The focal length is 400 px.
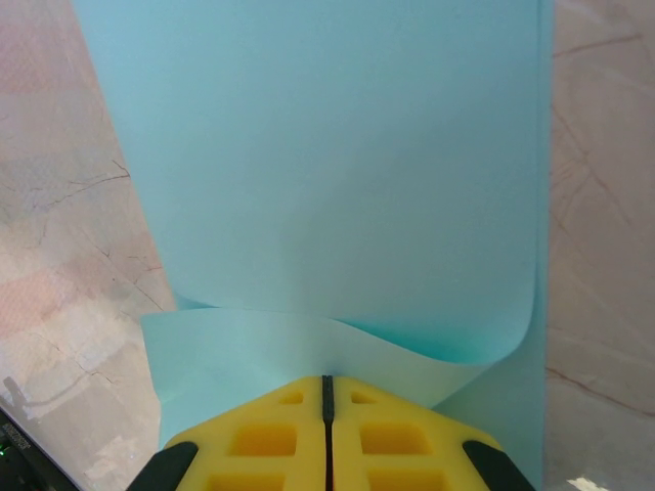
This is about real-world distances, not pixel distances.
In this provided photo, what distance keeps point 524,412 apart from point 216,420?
0.053 metres

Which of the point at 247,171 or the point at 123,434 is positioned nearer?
the point at 247,171

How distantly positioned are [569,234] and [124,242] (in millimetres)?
119

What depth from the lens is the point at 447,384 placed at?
7.6 centimetres

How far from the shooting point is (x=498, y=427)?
0.236 feet

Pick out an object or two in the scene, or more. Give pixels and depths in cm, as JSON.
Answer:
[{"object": "turquoise paper plane", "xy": [328, 184], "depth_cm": 7.4}]

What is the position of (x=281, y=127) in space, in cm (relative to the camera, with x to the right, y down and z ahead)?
(-0.8, -2.2, 7.5)

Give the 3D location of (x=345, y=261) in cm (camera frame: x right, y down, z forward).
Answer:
(0.4, 0.3, 7.8)

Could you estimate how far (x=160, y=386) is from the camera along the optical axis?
140mm

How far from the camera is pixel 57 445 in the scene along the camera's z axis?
0.986 ft

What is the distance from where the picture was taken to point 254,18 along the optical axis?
2.73 inches

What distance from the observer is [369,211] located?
7.0cm

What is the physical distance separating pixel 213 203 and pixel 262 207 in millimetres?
16

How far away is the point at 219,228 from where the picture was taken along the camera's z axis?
0.315 feet

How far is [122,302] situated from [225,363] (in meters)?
0.054

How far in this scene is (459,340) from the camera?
0.230 ft

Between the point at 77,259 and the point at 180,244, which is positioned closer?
the point at 180,244

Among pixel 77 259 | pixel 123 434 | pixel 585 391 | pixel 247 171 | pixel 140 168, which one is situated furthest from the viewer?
pixel 123 434
